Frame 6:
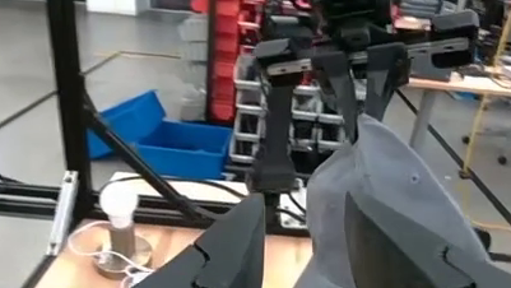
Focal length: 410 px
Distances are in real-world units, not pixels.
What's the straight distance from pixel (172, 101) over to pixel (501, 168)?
2.79 m
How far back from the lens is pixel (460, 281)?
0.06 m
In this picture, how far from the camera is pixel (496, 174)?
3.15 m
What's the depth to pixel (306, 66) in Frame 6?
0.37 m
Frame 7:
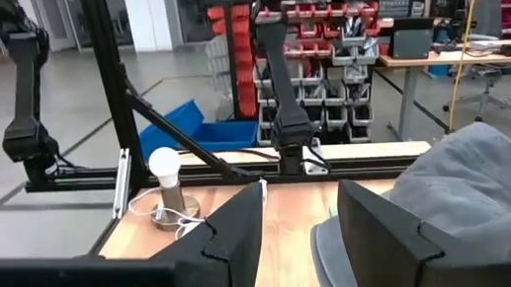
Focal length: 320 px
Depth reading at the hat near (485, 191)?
0.26 m
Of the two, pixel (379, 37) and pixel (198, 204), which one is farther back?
pixel (379, 37)
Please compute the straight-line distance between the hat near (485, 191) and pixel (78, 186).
0.82 m
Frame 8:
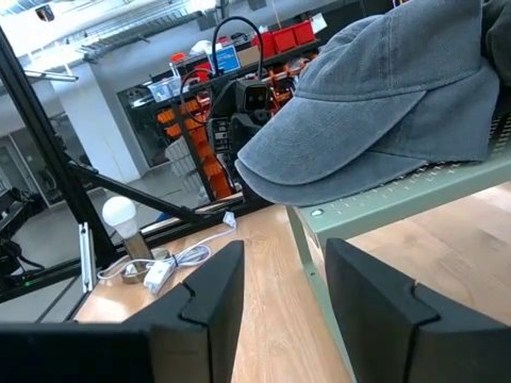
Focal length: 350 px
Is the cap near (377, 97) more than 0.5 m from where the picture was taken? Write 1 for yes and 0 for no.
0
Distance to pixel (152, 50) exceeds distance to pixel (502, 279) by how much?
4.85 m
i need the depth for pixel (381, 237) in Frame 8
0.49 m
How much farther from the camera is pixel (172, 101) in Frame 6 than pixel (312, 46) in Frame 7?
1.40 m
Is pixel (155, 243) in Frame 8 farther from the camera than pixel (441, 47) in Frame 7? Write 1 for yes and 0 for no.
0
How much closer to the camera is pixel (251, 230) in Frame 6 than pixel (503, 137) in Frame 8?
0.18 m
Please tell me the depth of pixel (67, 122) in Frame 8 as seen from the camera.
5.28 m
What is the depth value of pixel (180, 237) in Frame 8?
0.77 m
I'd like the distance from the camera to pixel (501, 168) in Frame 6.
3.22 m
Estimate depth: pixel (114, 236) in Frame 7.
0.63 m
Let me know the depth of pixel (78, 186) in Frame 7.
0.79 m
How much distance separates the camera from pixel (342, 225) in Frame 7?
0.10 m
